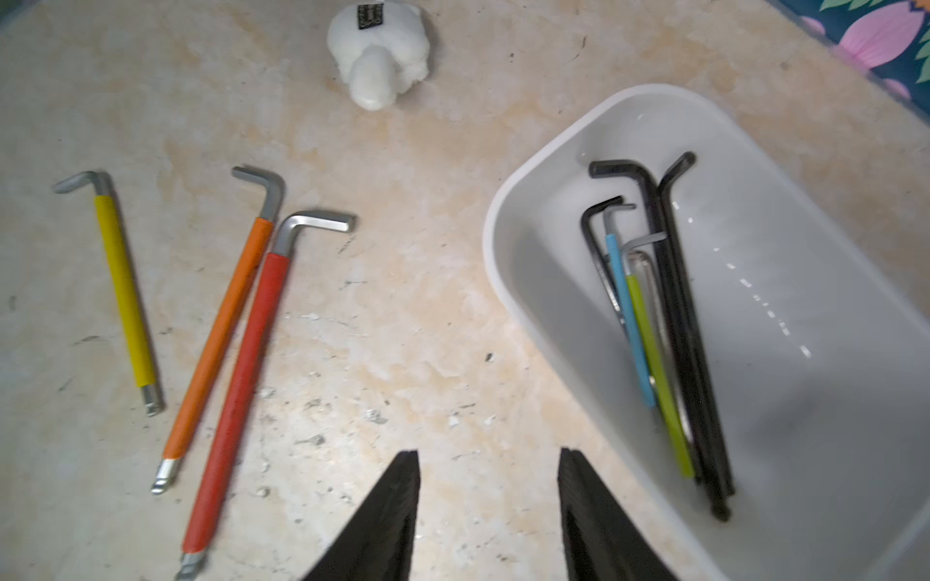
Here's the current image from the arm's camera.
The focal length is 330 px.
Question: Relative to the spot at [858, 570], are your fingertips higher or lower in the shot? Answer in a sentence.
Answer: The fingertips are higher in the shot.

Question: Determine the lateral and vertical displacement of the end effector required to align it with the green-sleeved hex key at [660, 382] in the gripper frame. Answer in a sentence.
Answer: It's 4.7 inches to the right and 2.2 inches down in the gripper's frame.

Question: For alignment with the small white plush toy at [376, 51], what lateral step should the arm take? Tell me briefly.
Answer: Probably 2.5 inches to the left.

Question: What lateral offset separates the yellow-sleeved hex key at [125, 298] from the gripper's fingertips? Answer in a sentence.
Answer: It's 9.6 inches to the left.

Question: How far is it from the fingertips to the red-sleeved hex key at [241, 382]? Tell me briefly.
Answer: Approximately 7.6 inches.

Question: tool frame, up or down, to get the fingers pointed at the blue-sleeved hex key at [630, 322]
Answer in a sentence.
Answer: In the end effector's frame, pointing straight at the blue-sleeved hex key at [630, 322] requires the gripper to move down.

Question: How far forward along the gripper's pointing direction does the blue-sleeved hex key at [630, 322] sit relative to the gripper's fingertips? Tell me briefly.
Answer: 4.7 inches in the pointing direction.

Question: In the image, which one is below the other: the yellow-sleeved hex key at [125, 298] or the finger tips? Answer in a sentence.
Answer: In the image, the finger tips are below the yellow-sleeved hex key at [125, 298].

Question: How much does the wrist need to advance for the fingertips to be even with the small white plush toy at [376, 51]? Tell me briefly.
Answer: 7.2 inches along the approach axis.

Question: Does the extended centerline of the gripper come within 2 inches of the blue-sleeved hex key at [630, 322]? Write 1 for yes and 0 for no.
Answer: 0

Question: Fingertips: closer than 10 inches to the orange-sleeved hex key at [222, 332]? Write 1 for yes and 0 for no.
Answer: 1

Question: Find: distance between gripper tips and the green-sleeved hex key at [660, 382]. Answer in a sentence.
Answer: Distance is 6.4 inches.

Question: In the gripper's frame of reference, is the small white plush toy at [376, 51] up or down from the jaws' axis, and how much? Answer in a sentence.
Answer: For the arm to point straight at the small white plush toy at [376, 51], its up/down shift in the end effector's frame is 4.7 inches up.

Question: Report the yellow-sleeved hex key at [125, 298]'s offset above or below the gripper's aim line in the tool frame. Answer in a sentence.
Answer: Move 0.8 inches down.

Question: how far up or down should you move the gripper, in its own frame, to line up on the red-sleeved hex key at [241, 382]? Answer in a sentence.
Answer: For the arm to point straight at the red-sleeved hex key at [241, 382], its up/down shift in the tool frame is 2.4 inches down.

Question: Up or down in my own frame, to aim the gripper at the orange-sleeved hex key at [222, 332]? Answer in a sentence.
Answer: It's down in the gripper's frame.

